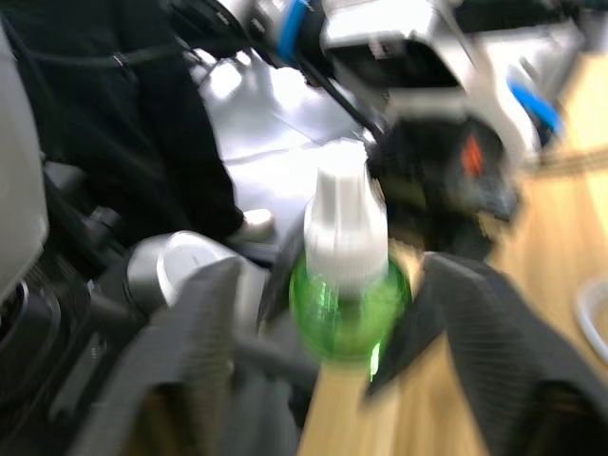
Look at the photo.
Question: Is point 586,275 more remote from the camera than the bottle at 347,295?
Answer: Yes

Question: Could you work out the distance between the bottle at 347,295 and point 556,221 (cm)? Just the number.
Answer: 27.4

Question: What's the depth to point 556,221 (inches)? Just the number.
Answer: 12.3

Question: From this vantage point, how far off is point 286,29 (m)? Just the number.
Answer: 0.229

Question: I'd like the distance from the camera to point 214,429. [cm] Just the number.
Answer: 7.5

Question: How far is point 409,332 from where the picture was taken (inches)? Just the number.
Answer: 4.7

